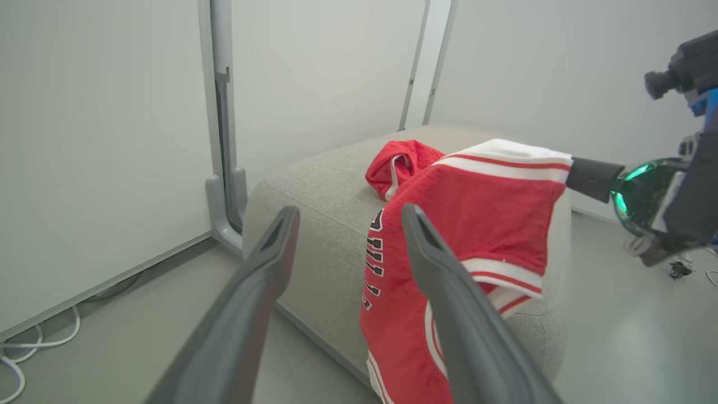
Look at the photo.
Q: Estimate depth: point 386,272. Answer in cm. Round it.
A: Roughly 28 centimetres from the viewpoint.
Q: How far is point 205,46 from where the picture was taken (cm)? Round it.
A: 58 centimetres.
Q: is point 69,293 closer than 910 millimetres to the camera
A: yes
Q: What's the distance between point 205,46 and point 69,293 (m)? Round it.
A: It's about 0.57 metres.
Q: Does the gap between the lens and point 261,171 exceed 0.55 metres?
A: yes
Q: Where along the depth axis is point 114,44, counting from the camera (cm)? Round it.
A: I'd say 45 centimetres.
